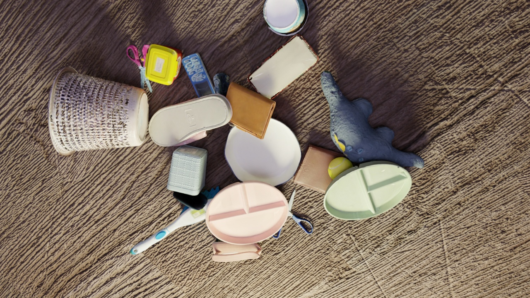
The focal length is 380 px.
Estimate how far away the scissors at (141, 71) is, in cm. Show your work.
Edges: (147, 44), (150, 92)
Real span across the view: about 12.8 cm
Apparent span = sqrt((150 - 147)^2 + (92 - 44)^2) = 48 px
Depth = focal length * real span / apparent span = 380 * 12.8 / 48 = 101.3 cm
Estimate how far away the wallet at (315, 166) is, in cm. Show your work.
Edges: (324, 148), (309, 188)
Real span across the view: about 11.5 cm
Apparent span = sqrt((324 - 309)^2 + (188 - 148)^2) = 43 px
Depth = focal length * real span / apparent span = 380 * 11.5 / 43 = 101.6 cm
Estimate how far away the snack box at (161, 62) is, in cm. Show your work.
Edges: (163, 45), (163, 84)
Real span across the view: about 9.8 cm
Apparent span = 84 - 45 = 39 px
Depth = focal length * real span / apparent span = 380 * 9.8 / 39 = 95.5 cm
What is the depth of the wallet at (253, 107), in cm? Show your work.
Edges: (225, 96), (271, 117)
Real span across the view: about 12.6 cm
Apparent span = sqrt((271 - 225)^2 + (117 - 96)^2) = 51 px
Depth = focal length * real span / apparent span = 380 * 12.6 / 51 = 93.9 cm
